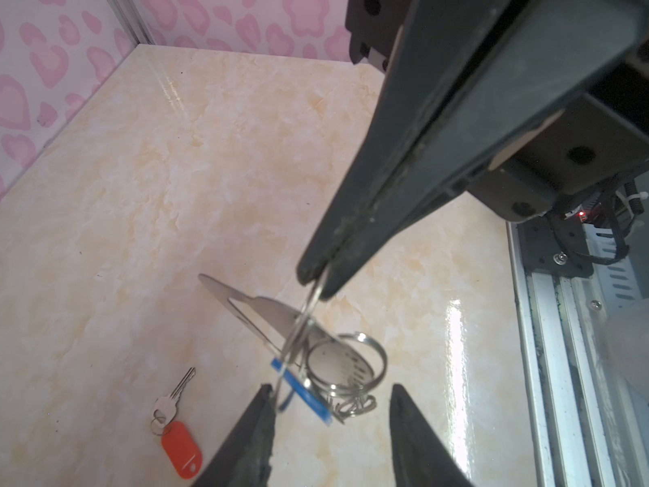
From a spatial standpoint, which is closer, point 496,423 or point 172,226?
point 496,423

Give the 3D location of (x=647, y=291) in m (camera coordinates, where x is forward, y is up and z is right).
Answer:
(0.298, -0.051, 0.362)

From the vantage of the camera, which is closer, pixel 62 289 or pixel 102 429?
pixel 102 429

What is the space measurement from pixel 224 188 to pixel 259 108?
166 mm

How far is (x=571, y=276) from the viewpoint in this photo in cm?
30.6

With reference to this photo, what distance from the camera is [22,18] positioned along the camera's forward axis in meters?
0.427

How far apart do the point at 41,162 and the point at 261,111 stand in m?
0.350

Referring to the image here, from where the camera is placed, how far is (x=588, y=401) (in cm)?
25.6

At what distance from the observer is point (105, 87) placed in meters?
0.519

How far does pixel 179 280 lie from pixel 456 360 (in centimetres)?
32.3

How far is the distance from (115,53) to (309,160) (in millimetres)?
506

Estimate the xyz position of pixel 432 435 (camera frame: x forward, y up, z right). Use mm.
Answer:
(69, -46, 28)

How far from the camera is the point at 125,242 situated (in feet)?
1.187

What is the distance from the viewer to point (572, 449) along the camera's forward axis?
24.1cm

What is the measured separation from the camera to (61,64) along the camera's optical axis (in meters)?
0.485

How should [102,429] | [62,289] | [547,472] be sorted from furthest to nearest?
[62,289] > [102,429] > [547,472]

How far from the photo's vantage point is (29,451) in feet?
0.857
